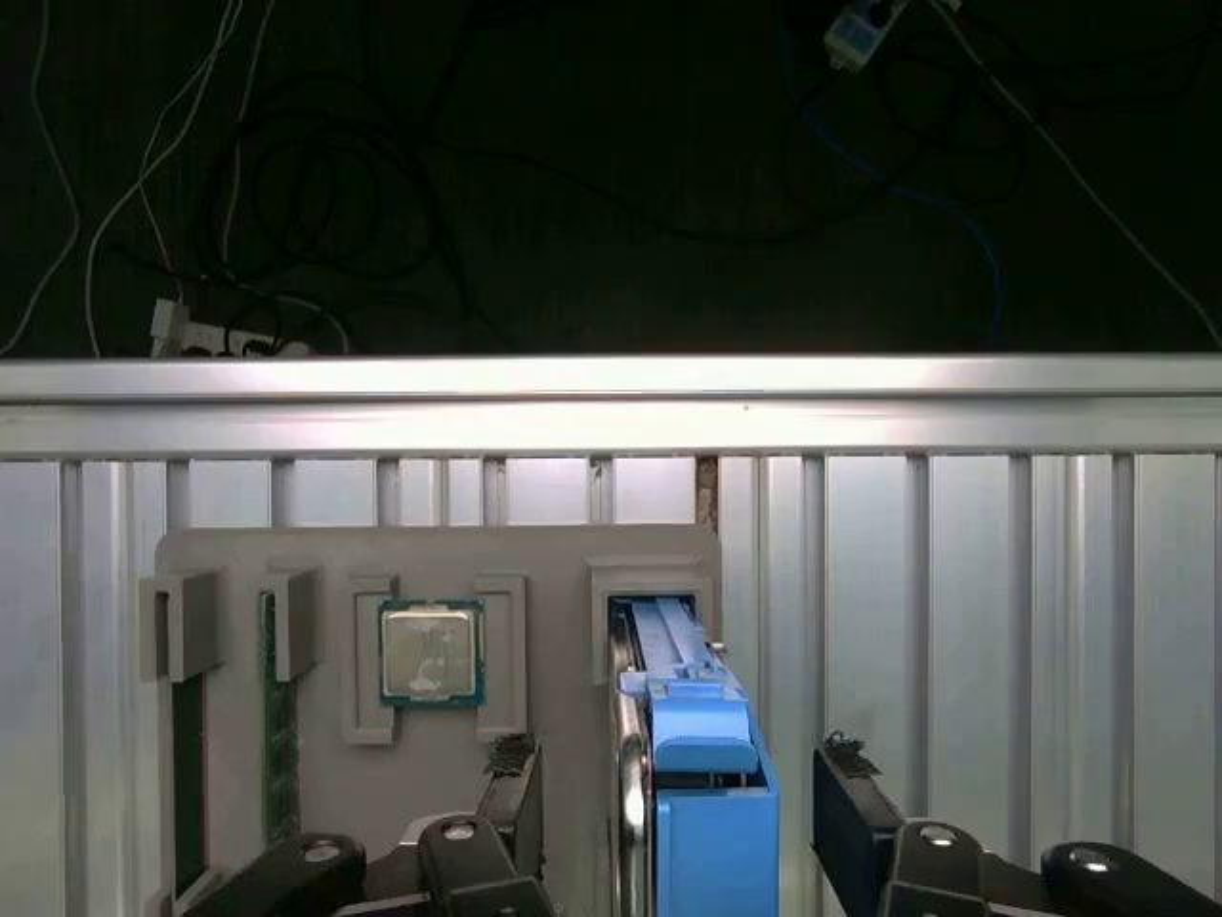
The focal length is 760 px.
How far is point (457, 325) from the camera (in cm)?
110.2
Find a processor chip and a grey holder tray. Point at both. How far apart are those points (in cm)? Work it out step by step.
Processor chip: at (428, 654), depth ≈ 26.1 cm
Grey holder tray: at (575, 554), depth ≈ 27.4 cm
Gap in the image plane ≈ 6.0 cm
Depth gap = 27.4 − 26.1 = 1.3 cm
Distance = √(gap in the image plane² + depth gap²) = √(6.0² + 1.3²) = 6.1 cm
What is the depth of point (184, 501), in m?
0.281
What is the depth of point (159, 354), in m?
1.065
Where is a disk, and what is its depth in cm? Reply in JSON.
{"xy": [703, 793], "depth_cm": 12.5}
